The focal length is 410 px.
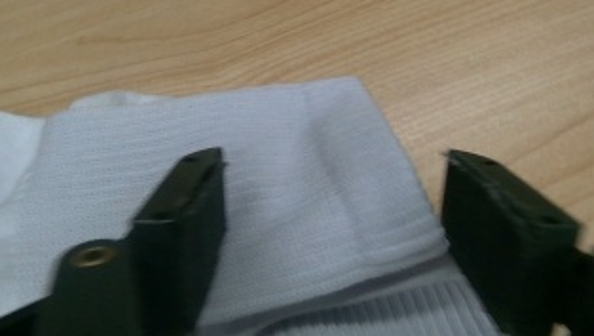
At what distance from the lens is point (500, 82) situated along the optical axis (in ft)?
0.473

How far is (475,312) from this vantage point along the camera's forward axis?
94 millimetres

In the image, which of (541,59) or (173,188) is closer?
(173,188)

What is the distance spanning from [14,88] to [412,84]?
0.477 feet

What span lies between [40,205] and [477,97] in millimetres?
135

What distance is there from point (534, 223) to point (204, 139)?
0.241 feet

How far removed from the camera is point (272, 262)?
8.7 centimetres

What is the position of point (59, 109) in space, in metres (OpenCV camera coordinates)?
(-0.085, -0.021, 0.146)

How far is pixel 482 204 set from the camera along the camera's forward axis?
80 mm

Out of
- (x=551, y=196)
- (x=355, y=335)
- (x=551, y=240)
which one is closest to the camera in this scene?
(x=551, y=240)

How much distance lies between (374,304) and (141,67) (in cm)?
11.7

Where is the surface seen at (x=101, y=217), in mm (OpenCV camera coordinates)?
(-44, 11, 92)

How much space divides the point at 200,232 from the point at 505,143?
10.7cm

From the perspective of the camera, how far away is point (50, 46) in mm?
156

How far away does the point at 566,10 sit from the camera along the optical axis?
155 mm

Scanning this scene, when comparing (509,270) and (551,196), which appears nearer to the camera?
(509,270)

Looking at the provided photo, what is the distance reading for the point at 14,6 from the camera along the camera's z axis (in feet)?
0.537

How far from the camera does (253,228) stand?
91 mm

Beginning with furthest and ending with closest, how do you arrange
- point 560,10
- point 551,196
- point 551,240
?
point 560,10 → point 551,196 → point 551,240

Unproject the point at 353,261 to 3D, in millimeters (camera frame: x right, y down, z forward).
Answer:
(13, 22, 97)

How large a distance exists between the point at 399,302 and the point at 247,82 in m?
0.091

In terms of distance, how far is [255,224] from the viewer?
91 millimetres

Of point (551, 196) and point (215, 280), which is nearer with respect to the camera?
point (215, 280)
